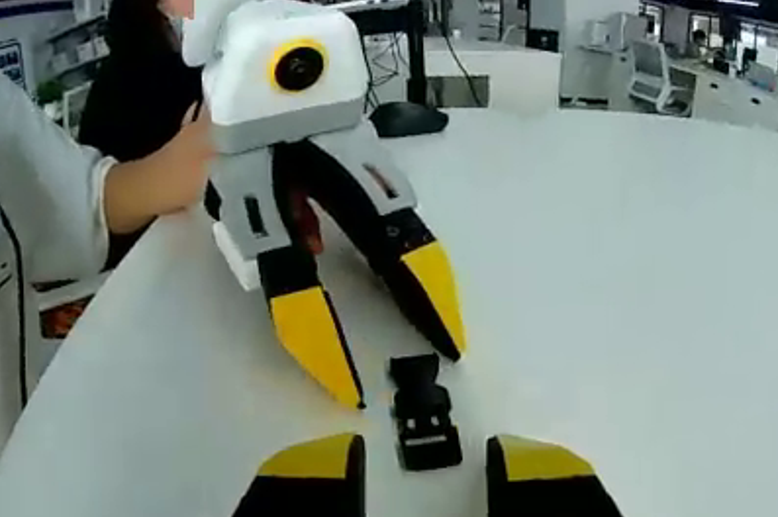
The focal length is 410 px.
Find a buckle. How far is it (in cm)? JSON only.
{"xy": [426, 414], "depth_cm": 13.4}
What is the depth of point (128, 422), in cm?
13.1
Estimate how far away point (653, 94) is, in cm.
245.9
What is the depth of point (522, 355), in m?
0.170
